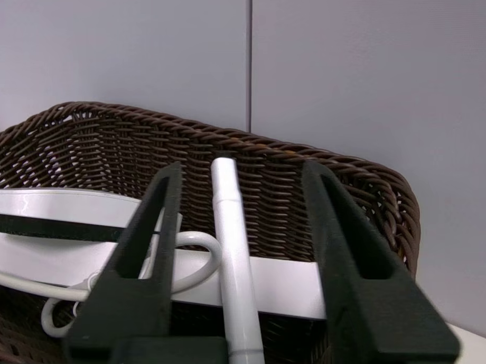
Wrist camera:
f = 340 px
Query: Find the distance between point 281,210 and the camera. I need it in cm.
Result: 25.2 centimetres
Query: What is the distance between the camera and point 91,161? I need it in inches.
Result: 12.4 inches
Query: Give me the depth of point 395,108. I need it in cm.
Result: 19.7 centimetres
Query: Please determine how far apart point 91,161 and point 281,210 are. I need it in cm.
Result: 18.8 centimetres
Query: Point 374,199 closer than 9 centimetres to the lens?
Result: No
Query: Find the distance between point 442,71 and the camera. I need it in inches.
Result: 7.0 inches
